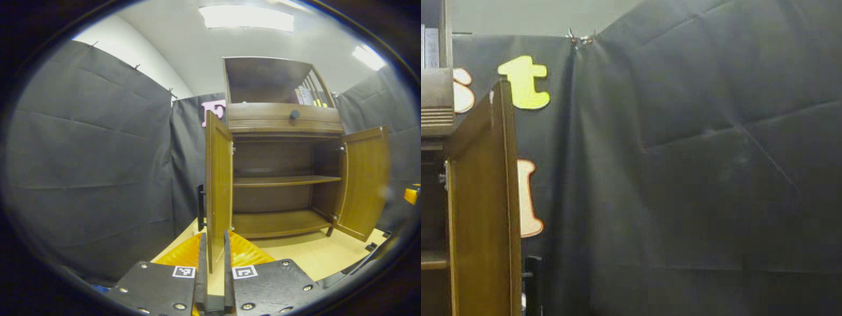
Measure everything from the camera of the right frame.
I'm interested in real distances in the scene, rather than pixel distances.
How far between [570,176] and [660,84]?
459 millimetres

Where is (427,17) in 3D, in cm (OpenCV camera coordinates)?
(-46.1, -44.0, 71.5)

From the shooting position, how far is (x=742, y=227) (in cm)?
70.7

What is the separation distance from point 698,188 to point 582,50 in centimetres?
77.4

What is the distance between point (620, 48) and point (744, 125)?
531 millimetres

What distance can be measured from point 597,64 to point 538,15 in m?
0.404

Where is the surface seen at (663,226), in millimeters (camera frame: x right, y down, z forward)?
(85, 181, 838)

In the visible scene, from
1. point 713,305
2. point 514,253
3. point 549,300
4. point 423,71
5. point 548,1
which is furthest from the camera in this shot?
point 548,1

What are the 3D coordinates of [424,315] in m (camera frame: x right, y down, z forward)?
(-0.433, 0.400, 0.582)

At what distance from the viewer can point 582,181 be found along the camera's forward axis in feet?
3.548

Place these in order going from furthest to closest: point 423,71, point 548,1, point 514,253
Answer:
point 548,1
point 423,71
point 514,253

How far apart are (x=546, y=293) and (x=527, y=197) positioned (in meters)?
0.367

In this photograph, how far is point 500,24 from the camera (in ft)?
3.996

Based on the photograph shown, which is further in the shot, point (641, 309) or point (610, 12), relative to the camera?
point (610, 12)

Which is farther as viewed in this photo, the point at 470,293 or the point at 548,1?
the point at 548,1

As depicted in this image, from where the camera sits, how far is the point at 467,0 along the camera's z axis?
3.876ft

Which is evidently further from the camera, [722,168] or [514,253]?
[722,168]

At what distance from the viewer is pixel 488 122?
29.2cm

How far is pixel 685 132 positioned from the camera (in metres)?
0.854

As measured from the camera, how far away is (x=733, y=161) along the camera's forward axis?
755 mm

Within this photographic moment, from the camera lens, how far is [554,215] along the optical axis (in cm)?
109.1

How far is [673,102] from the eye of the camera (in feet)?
2.944

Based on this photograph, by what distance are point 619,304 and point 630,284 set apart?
7.1cm
